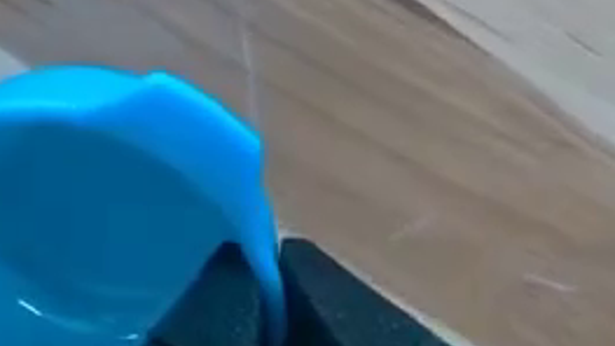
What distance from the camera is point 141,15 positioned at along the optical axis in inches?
4.62

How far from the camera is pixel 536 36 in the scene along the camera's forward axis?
0.413 feet

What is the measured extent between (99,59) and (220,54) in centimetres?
2.0

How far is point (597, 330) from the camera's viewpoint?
15.5 cm

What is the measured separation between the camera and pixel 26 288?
120mm

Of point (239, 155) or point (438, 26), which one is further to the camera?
point (438, 26)

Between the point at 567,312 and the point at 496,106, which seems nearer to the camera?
the point at 496,106

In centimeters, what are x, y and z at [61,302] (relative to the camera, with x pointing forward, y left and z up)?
(12.2, 4.1, -2.1)

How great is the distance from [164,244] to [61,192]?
0.018 metres

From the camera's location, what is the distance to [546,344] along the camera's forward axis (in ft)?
0.511

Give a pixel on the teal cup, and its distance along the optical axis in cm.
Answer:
(50, 277), 12.1 cm

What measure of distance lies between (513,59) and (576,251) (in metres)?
0.041

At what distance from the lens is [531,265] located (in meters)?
0.147

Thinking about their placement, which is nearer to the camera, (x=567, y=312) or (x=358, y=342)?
(x=358, y=342)

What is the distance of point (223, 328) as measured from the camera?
0.076 meters

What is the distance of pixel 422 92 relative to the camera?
0.129 metres

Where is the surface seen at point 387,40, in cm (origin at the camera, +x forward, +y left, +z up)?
(12.4, -1.2, 2.1)

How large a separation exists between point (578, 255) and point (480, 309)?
0.066 feet
